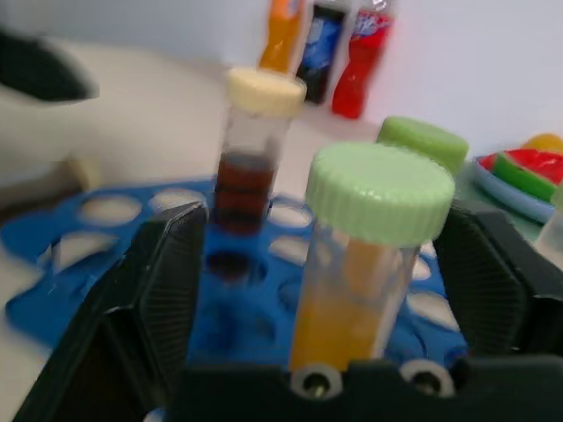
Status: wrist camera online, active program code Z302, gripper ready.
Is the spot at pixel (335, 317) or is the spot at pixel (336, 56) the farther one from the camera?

the spot at pixel (336, 56)

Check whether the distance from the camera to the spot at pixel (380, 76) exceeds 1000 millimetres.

no

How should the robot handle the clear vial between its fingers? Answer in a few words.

Grip gently and keep it upright

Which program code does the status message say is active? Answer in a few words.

Z302

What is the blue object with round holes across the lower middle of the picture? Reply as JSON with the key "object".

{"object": "rack for vials"}

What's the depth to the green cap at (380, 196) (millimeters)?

about 78 millimetres

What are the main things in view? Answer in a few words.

Capped vials, blue rack, bottles, plate, gripper

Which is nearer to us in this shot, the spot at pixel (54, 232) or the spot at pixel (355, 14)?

the spot at pixel (54, 232)

